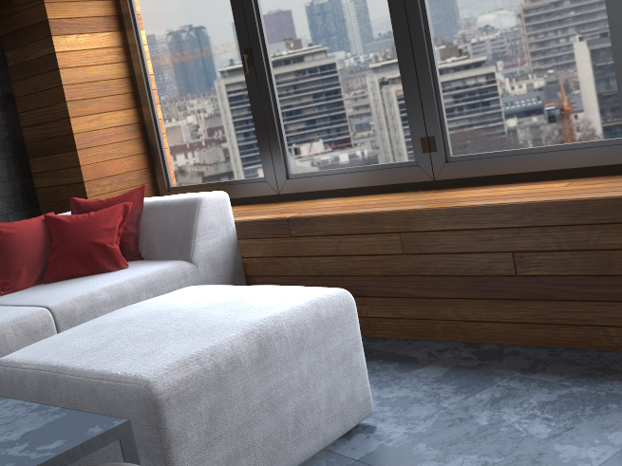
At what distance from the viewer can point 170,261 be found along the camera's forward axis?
146 inches

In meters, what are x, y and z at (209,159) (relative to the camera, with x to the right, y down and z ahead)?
(-0.56, -0.40, 4.65)

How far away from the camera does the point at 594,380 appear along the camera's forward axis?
2.62 m

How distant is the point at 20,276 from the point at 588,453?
2510mm

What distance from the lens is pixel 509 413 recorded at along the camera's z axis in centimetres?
250

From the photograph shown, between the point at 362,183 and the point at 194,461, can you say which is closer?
the point at 194,461

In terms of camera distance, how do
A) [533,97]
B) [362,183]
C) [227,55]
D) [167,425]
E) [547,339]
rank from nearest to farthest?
[167,425]
[547,339]
[533,97]
[362,183]
[227,55]

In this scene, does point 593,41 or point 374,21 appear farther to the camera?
point 374,21

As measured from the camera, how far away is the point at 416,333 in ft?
11.1

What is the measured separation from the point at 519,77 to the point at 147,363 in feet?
6.42

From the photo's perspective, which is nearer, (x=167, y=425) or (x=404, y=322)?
(x=167, y=425)

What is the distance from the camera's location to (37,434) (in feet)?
5.94

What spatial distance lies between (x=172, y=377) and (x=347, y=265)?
1559mm

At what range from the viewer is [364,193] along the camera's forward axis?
3974mm

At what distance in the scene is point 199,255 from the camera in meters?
3.71

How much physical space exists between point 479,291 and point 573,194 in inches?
20.2

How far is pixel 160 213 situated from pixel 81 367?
67.6 inches

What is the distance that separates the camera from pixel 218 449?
7.05 feet

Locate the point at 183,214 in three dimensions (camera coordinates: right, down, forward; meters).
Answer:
(-0.57, -0.08, 3.77)

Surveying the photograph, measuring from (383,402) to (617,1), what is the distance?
5.44ft

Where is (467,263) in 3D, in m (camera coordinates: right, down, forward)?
(0.59, 0.11, 3.14)

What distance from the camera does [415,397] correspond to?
109 inches

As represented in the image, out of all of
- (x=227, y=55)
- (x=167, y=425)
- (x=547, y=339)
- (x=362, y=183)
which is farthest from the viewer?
(x=227, y=55)
